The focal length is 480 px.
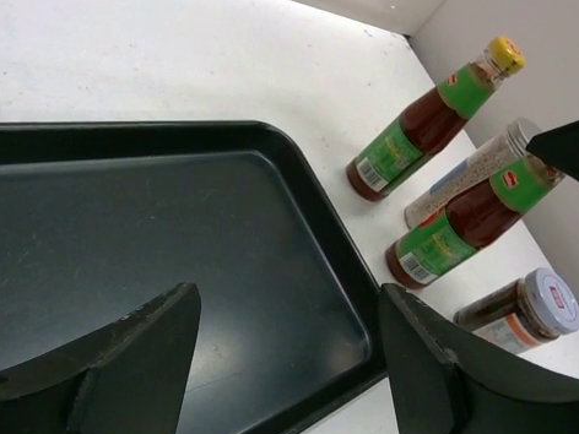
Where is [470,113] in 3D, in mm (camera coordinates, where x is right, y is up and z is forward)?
(156, 89, 412)

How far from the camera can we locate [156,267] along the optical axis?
31.9 centimetres

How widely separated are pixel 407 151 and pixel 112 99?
25.8 cm

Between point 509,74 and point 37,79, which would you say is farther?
point 509,74

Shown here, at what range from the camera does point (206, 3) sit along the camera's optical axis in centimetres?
53.1

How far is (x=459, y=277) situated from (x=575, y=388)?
0.472 metres

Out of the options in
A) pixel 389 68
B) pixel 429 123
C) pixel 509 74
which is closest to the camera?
pixel 509 74

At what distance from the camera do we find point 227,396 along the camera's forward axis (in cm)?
29.5

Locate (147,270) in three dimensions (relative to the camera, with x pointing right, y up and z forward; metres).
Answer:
(-0.093, -0.035, 0.315)

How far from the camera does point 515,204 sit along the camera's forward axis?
369 mm

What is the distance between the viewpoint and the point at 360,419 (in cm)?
34.3

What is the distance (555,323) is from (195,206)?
31.0 centimetres

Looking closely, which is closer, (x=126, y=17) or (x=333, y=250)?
(x=333, y=250)

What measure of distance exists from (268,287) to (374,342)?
0.102 m

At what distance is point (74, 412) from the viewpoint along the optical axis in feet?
0.232

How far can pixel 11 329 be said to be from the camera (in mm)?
253

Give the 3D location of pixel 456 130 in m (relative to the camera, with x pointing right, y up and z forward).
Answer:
(0.149, 0.077, 0.424)

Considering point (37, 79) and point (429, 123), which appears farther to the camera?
point (429, 123)

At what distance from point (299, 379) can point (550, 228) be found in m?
0.553

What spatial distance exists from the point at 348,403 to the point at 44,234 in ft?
0.778

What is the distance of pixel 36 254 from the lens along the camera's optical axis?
281 mm

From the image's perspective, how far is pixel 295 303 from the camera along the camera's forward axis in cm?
36.7

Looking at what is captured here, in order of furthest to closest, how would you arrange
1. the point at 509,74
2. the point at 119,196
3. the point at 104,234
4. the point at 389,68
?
the point at 389,68 > the point at 509,74 > the point at 119,196 > the point at 104,234
